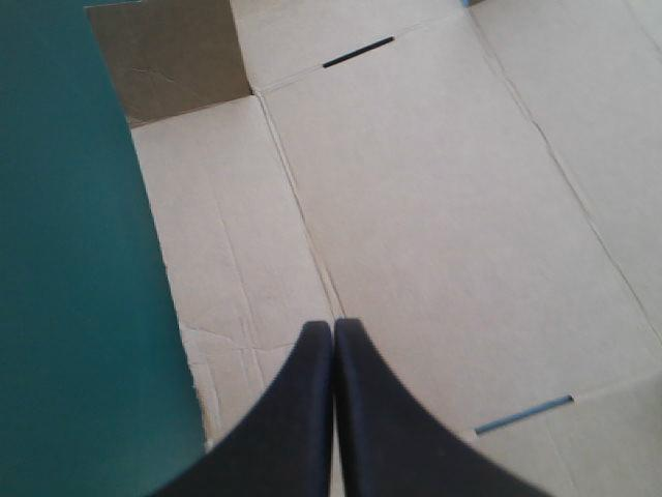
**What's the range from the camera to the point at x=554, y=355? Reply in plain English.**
In camera coordinates, the point at x=554, y=355 has a depth of 309 mm.

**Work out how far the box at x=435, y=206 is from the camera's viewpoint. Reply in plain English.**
From the look of it, the box at x=435, y=206 is 350 mm from the camera.

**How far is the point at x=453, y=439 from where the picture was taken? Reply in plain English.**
In camera coordinates, the point at x=453, y=439 has a depth of 71 mm.

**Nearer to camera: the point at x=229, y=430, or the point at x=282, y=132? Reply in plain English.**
For the point at x=229, y=430 versus the point at x=282, y=132, closer to the camera is the point at x=229, y=430.

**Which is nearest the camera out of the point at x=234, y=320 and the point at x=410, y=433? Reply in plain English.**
The nearer to the camera, of the point at x=234, y=320 and the point at x=410, y=433, is the point at x=410, y=433.

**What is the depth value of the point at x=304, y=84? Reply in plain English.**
Along the camera's viewing axis, the point at x=304, y=84 is 399 mm out.

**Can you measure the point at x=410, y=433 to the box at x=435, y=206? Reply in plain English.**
As the crow flies, the point at x=410, y=433 to the box at x=435, y=206 is 288 mm.

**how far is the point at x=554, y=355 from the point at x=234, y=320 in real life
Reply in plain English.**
As the crow flies, the point at x=234, y=320 to the point at x=554, y=355 is 203 mm.

